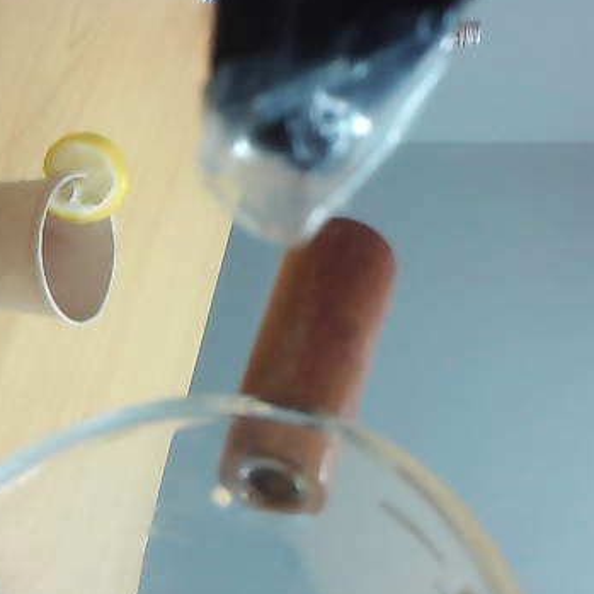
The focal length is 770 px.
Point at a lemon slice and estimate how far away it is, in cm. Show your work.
Position in the image: (87, 199)
Edge pixels: (86, 133), (86, 222)
Size in the image = 222 − 133 = 89 px
Real size ≈ 4.2 cm
Depth = focal length × real size / size in the image = 770 × 4.2 / 89 = 36.3 cm
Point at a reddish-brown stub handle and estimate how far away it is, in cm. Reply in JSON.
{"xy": [314, 346], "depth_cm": 10.4}
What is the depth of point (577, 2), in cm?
203.9
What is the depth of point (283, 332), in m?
0.107
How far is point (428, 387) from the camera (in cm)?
201.3
